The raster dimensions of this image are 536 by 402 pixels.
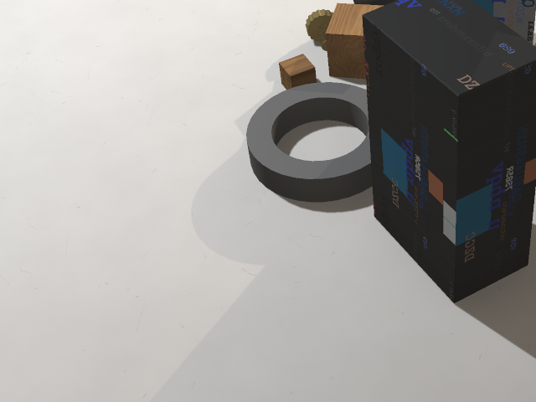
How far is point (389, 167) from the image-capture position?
66.7cm

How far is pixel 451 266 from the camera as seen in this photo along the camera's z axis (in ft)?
2.10

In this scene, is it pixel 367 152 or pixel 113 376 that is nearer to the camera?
pixel 113 376

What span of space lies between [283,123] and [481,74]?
270 mm

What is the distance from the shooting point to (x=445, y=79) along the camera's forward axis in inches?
21.71

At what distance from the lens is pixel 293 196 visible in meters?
0.75

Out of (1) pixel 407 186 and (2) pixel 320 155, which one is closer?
(1) pixel 407 186

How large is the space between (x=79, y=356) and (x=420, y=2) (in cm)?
32.2

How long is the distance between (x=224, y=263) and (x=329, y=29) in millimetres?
235

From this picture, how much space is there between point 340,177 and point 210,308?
0.454ft

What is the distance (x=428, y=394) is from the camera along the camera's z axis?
61.6cm

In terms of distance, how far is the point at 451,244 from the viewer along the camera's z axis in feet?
2.06

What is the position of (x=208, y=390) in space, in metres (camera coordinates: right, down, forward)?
(-0.038, 0.122, 0.637)

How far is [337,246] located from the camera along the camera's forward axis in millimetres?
713

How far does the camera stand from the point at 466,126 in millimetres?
559

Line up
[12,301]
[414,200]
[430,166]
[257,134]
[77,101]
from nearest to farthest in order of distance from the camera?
[430,166]
[414,200]
[12,301]
[257,134]
[77,101]

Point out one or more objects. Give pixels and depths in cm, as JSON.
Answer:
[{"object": "box", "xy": [452, 138], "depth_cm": 56.7}]

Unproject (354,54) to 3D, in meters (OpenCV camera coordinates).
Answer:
(0.073, -0.123, 0.833)
